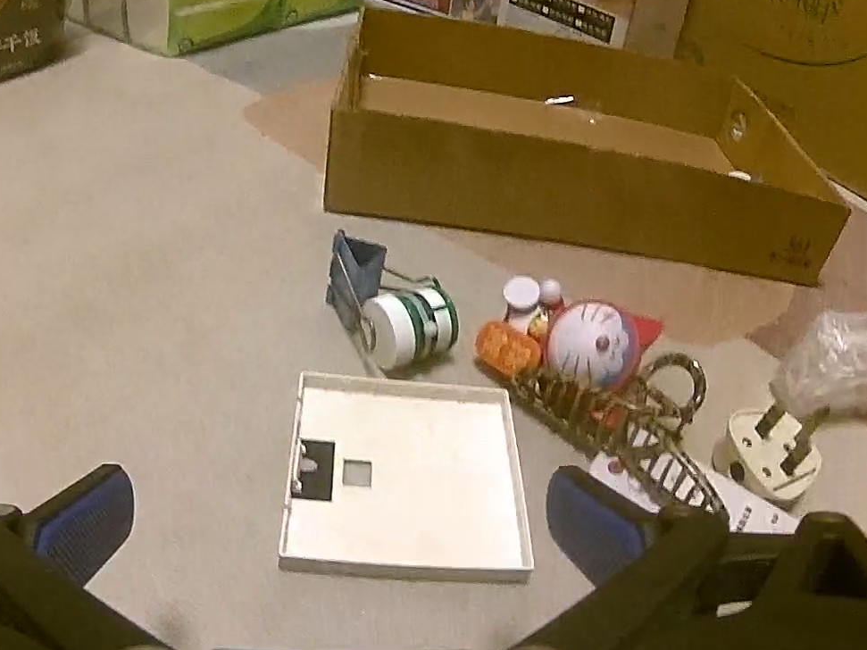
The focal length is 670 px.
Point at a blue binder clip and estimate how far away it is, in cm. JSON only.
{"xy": [357, 270], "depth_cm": 28.7}
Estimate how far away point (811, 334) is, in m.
0.272
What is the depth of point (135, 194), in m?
0.383
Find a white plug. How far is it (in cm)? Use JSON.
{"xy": [772, 466], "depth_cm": 23.9}
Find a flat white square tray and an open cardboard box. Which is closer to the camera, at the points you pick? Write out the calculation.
Flat white square tray: at (406, 475), depth ≈ 24.9 cm
Open cardboard box: at (574, 201), depth ≈ 35.5 cm
Compare the depths: 24.9 < 35.5
Closer to the camera: flat white square tray
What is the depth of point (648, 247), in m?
0.370
